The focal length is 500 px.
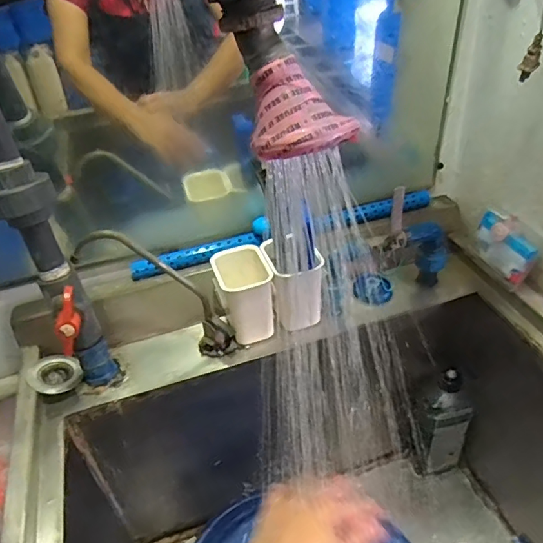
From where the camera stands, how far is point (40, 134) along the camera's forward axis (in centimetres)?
65.1

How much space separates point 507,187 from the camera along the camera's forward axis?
2.372 ft

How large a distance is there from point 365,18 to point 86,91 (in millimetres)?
1024

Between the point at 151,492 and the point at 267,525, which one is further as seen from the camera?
the point at 151,492

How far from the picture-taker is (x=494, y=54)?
664mm

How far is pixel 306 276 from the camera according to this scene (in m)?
0.671

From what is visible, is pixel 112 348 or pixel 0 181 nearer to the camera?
pixel 0 181

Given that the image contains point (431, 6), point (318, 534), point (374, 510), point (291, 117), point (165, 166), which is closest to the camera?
point (291, 117)

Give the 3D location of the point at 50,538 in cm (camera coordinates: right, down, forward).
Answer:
(-22.5, 27.2, 50.5)

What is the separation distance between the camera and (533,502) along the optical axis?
84.2cm

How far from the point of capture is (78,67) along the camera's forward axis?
109.5cm

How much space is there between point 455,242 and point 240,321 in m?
0.372

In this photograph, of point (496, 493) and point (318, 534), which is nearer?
point (318, 534)

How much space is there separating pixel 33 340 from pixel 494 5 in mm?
767

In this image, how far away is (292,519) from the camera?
0.427 metres

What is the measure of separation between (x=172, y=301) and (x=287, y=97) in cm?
44.9

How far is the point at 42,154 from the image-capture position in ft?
2.173

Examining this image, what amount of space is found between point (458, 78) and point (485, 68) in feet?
0.152

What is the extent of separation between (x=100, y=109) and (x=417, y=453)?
3.154ft

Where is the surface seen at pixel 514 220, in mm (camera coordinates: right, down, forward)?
(340, -71, 695)

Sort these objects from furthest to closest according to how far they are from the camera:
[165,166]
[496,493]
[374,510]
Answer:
[165,166]
[496,493]
[374,510]

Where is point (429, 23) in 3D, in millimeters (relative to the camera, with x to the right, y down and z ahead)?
(252, -395, 790)

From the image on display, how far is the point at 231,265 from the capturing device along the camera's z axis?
2.258ft
